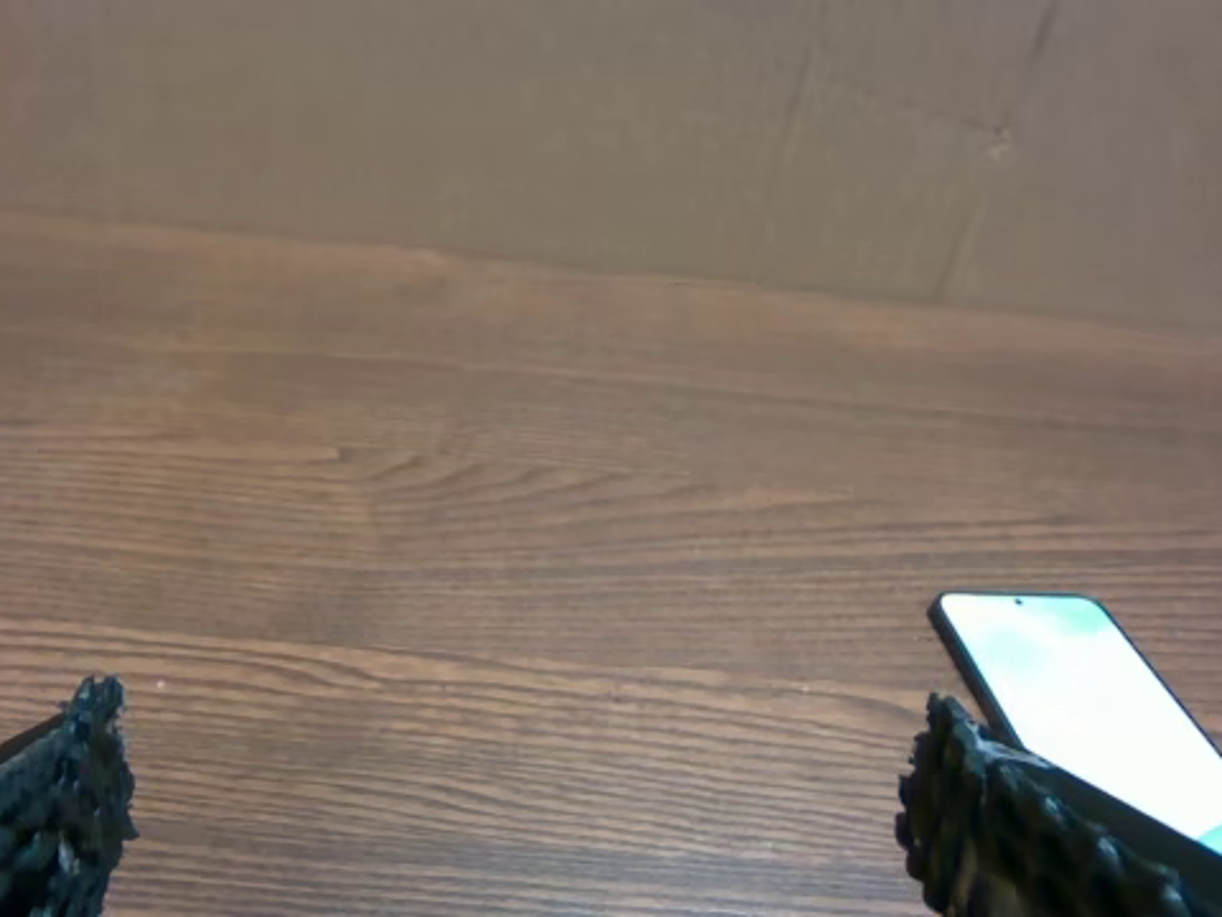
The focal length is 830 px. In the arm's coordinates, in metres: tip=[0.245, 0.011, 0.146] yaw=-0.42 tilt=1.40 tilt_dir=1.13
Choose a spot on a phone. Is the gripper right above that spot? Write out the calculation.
Phone: pixel (1078, 701)
Going straight down, the gripper lands: below the picture
Offset right in the picture ≈ 0.226 m
Offset up in the picture ≈ 0.139 m
Picture right, in the arm's axes = (cos(yaw), sin(yaw)) = (cos(-0.42), sin(-0.42)) = (0.913, -0.408)
Picture up, in the arm's axes = (-sin(yaw), cos(yaw)) = (0.408, 0.913)
Move = offset right × picture right + offset up × picture up = 0.226 × (0.913, -0.408) + 0.139 × (0.408, 0.913) = (0.263, 0.035) m
Goal = tip + move = (0.245, 0.011) + (0.263, 0.035) = (0.508, 0.046) m
Length of the move = √(0.263² + 0.035²) = 0.265 m
Lined up (within 0.02 m)? 0.265 ≥ 0.02, so no
